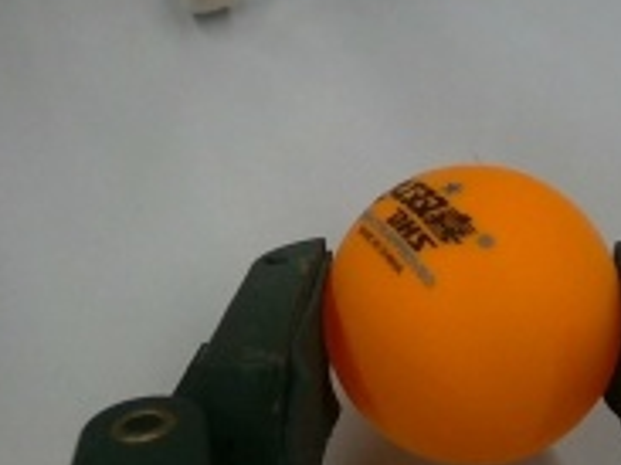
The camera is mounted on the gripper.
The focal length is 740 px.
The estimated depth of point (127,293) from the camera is 5.4 inches.
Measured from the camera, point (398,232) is 2.9 inches away.
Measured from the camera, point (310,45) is 6.4 inches away.
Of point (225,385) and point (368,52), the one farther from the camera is point (368,52).
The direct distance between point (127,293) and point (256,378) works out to 3.0 inches.
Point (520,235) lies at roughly 2.7 inches from the camera.
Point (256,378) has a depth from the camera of 2.6 inches.
